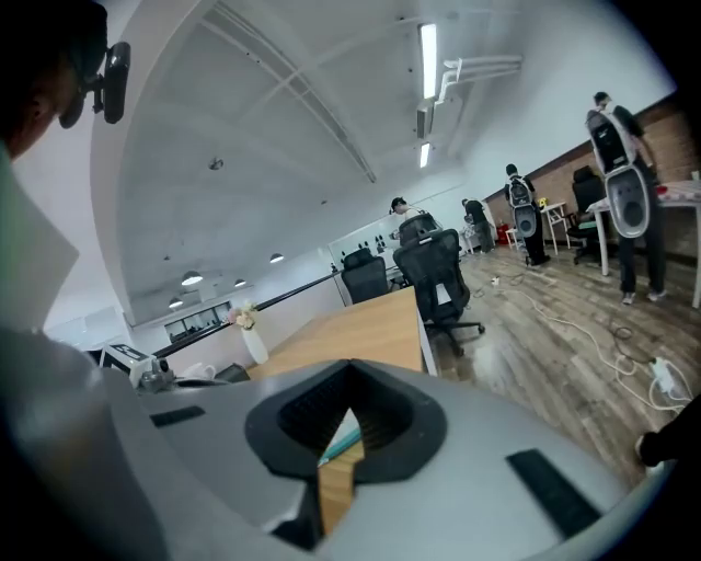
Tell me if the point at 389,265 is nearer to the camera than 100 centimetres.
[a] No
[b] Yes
a

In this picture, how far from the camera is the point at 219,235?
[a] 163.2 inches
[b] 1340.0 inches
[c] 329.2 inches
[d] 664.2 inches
a

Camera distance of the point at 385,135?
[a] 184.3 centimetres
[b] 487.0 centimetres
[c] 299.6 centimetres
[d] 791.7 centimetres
c

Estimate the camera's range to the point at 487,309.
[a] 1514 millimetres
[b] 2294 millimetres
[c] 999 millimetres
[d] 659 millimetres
a

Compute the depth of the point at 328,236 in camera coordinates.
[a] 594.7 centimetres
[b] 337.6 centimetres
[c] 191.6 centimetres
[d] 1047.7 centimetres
a

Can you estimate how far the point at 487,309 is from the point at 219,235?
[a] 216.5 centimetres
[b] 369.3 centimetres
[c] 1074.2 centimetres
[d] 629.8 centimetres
d

